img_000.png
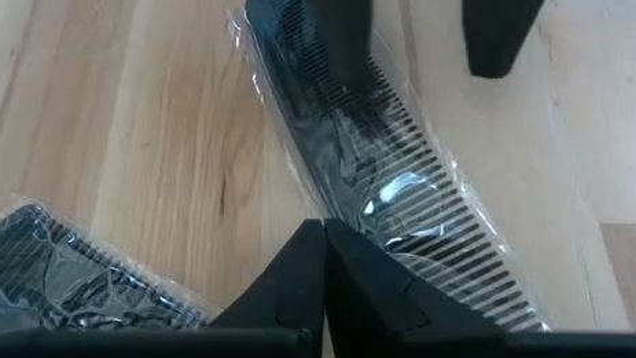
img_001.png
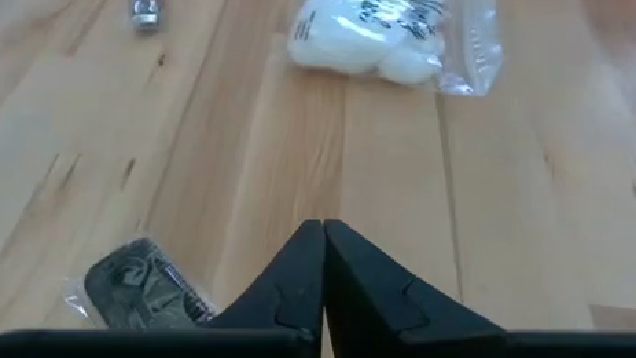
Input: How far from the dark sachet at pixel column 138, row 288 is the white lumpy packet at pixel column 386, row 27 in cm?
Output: about 16.9 centimeters
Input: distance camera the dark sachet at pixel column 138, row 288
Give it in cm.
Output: about 15.8 centimeters
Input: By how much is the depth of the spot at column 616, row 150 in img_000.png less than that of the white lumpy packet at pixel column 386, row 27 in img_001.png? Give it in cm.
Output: 9.8 centimeters
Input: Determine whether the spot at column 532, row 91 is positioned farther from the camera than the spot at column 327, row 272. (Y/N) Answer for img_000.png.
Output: Y
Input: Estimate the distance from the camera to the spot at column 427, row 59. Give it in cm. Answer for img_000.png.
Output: about 13.8 centimeters
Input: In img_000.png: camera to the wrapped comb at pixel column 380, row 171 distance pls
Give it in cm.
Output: about 11.9 centimeters
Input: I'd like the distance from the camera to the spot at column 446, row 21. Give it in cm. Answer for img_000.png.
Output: about 14.4 centimeters
